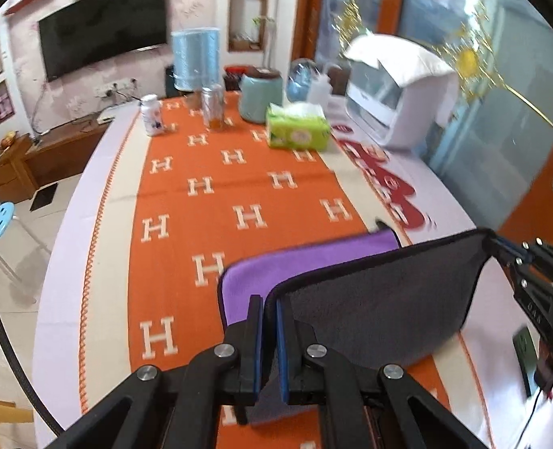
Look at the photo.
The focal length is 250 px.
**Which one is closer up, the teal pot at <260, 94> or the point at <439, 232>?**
The point at <439, 232>.

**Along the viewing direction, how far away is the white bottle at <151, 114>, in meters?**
0.50 m.

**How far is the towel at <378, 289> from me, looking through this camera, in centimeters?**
15 cm.

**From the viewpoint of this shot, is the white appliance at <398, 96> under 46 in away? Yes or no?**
Yes.

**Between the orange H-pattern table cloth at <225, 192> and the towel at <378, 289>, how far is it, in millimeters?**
325 mm.

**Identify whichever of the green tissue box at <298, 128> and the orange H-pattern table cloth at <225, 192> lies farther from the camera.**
The green tissue box.

